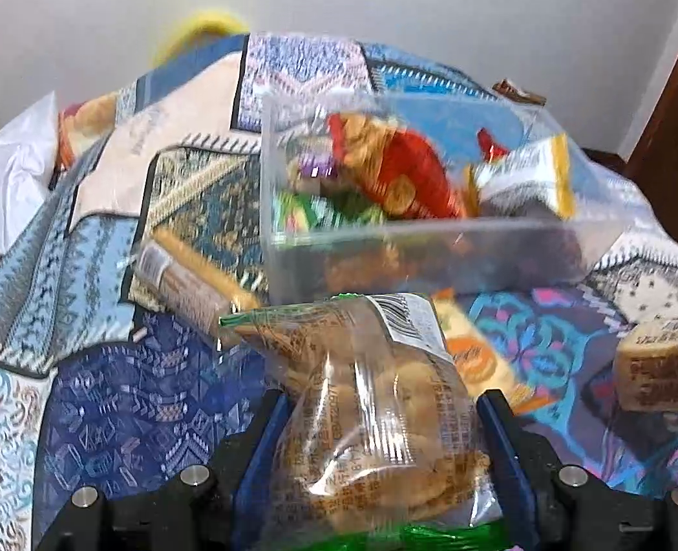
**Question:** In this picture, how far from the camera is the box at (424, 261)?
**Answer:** Looks like 23 cm.

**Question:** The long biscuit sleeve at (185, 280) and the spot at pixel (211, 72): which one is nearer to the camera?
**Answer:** The long biscuit sleeve at (185, 280) is closer.

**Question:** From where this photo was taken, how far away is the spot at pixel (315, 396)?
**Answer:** 11 cm from the camera.

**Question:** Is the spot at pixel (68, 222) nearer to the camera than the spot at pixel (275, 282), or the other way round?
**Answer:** The spot at pixel (275, 282) is closer to the camera.

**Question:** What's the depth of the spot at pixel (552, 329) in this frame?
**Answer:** 24 cm or so.

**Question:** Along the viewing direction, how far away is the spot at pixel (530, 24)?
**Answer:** I'd say 122 cm.

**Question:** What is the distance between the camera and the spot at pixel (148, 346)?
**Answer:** It's 23 cm away.

